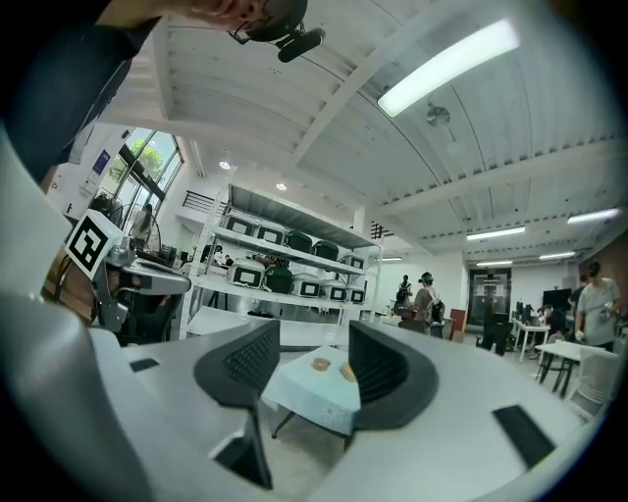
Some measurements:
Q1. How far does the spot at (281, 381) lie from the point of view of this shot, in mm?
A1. About 620 mm from the camera.

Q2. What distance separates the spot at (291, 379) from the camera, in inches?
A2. Depth: 24.5 in.

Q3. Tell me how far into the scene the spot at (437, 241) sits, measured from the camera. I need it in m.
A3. 3.218 m or so.

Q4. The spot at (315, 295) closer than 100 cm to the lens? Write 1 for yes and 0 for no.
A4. 0

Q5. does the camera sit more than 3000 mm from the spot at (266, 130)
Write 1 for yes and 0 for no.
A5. 0

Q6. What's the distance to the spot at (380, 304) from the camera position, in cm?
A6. Approximately 525.2 cm.

